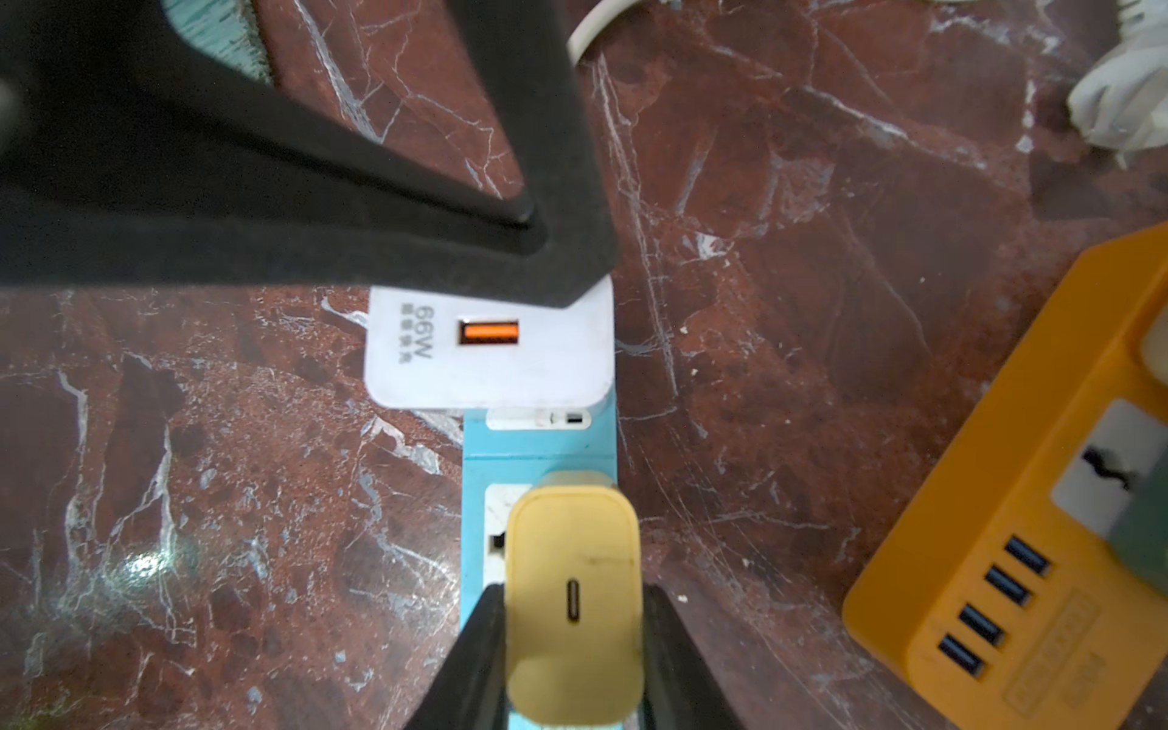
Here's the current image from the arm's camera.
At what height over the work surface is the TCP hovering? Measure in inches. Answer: 2.3
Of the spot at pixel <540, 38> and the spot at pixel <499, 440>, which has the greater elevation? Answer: spot at pixel <540, 38>
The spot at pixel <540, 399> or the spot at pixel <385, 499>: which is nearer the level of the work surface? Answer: spot at pixel <385, 499>
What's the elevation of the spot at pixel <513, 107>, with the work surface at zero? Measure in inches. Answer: 4.7
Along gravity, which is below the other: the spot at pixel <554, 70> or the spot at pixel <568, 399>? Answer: spot at pixel <568, 399>
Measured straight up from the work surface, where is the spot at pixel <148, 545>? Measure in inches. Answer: 0.0
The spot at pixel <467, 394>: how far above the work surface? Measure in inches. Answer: 3.2
